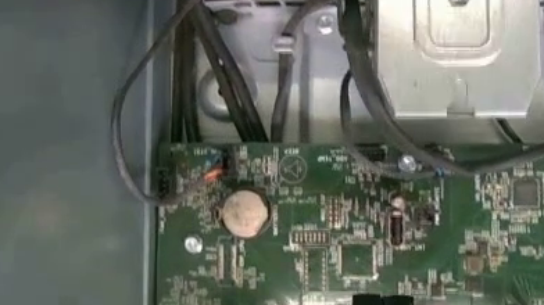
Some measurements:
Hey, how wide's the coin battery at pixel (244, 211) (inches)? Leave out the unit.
0.8
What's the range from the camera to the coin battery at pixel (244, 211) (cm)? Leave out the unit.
23.7
